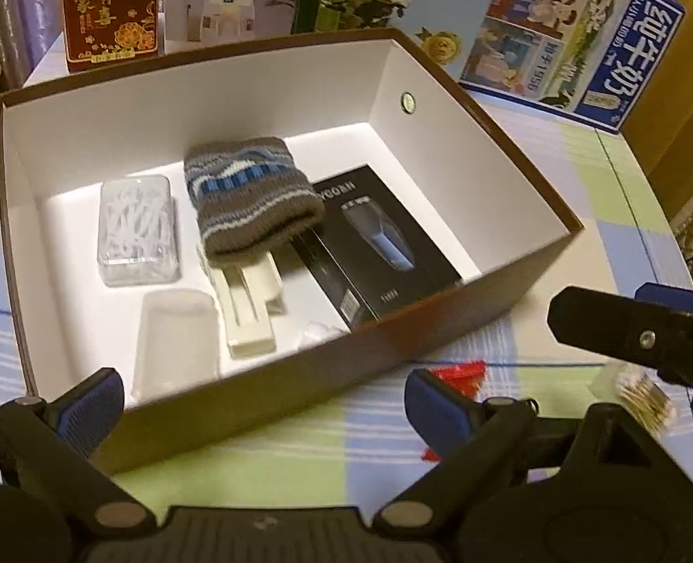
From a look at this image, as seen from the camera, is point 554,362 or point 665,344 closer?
point 665,344

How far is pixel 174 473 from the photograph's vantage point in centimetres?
27.4

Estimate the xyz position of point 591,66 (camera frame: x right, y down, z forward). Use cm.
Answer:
(33.1, -26.9, 53.6)

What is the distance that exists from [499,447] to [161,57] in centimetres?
33.6

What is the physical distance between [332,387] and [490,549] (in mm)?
251

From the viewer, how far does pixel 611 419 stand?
0.284 ft

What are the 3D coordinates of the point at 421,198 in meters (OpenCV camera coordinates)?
(0.071, -0.077, 0.449)

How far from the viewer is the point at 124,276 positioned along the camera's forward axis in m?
0.32

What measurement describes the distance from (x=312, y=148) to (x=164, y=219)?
170 mm

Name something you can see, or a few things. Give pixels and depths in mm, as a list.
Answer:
- brown box [441,312]: 271 mm

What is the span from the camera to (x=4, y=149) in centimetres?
24.7

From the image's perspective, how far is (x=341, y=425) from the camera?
1.056ft

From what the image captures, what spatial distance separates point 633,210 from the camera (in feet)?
1.76

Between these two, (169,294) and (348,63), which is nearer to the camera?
(169,294)

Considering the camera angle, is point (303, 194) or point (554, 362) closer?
point (303, 194)

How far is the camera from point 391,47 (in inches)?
16.20

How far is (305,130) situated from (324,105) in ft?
0.11

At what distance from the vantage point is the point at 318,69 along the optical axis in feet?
1.30
